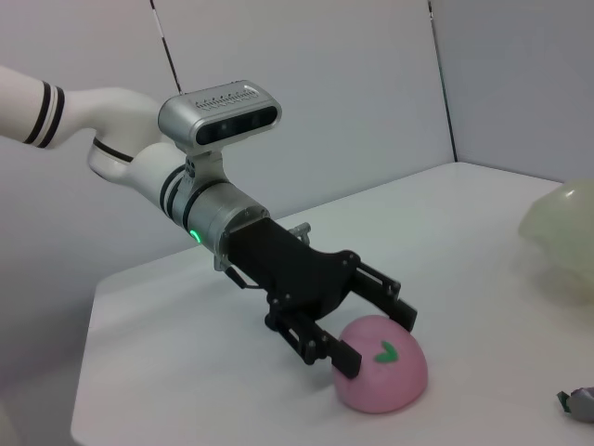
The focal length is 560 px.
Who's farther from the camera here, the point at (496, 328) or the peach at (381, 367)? the point at (496, 328)
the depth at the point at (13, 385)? 823 millimeters
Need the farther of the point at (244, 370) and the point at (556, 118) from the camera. the point at (556, 118)
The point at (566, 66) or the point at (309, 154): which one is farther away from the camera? the point at (309, 154)
